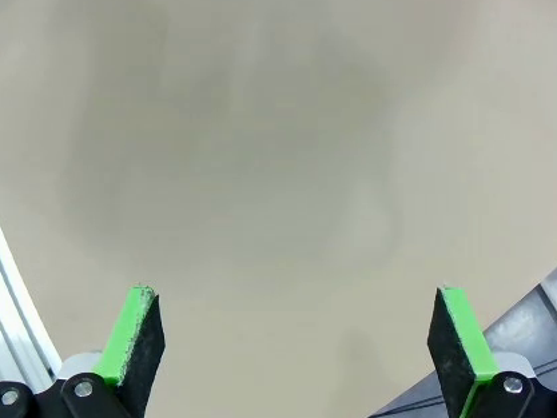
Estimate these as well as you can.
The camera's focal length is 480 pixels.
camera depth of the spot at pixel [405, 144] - 14.1in
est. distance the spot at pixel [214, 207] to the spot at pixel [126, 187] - 2.6in
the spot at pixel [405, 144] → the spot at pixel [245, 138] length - 4.7in
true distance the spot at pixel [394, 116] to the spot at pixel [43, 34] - 12.1in
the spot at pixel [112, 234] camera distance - 13.2in
